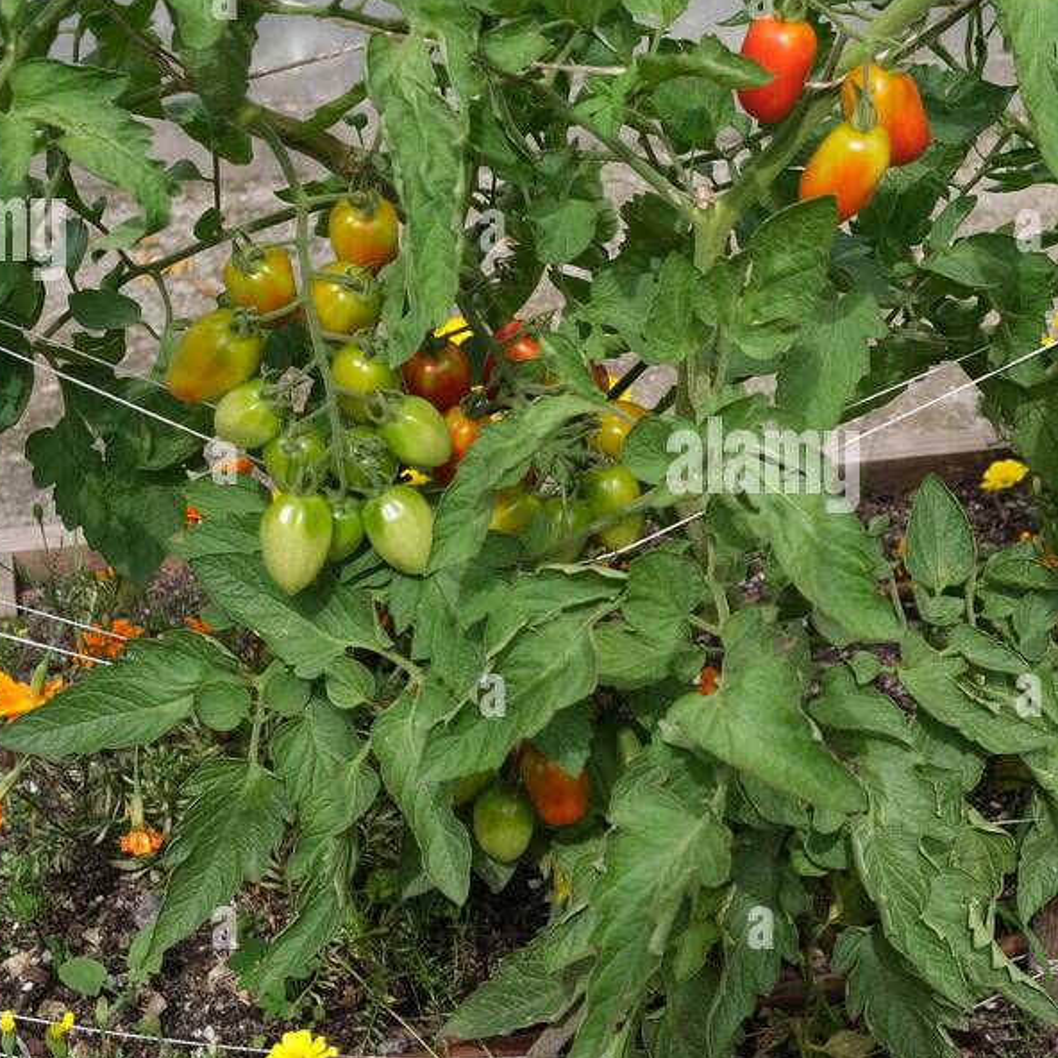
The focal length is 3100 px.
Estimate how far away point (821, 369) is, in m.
1.521
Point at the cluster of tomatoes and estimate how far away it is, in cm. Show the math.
Pixel: (376, 419)
Edges: (195, 320), (626, 549)
Size in pixels = sqrt((626 - 195)^2 + (549 - 320)^2) = 488 px
Actual size: about 24.4 cm
Depth = focal length * actual size / size in pixels = 3100 * 24.4 / 488 = 155.0 cm
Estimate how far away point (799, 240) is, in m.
1.441
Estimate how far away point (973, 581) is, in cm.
167.1
